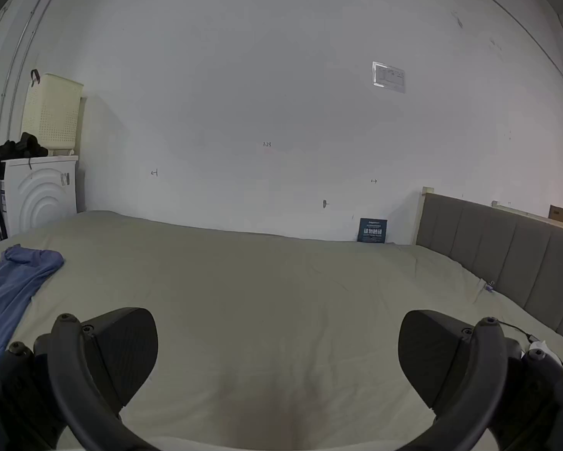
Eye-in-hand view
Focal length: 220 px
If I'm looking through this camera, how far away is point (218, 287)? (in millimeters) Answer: 577 millimeters.
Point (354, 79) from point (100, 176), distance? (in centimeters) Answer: 168.3 centimeters.
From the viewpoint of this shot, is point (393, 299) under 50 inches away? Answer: Yes.
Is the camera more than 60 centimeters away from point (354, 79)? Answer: Yes.
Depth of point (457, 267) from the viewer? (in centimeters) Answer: 71.1 centimeters.
